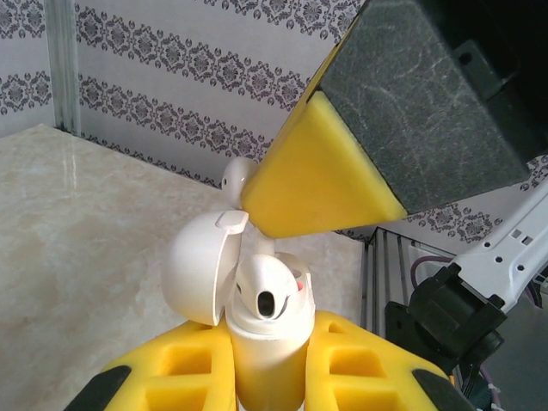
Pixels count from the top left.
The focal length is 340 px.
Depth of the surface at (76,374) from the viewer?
About 31.9 centimetres from the camera.
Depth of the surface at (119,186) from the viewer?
About 59.2 centimetres from the camera.
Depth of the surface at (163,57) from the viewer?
About 65.4 centimetres from the camera.
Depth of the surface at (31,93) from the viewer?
About 67.0 centimetres from the camera.
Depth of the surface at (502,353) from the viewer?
About 49.0 centimetres from the camera.
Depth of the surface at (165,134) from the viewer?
About 73.2 centimetres from the camera.
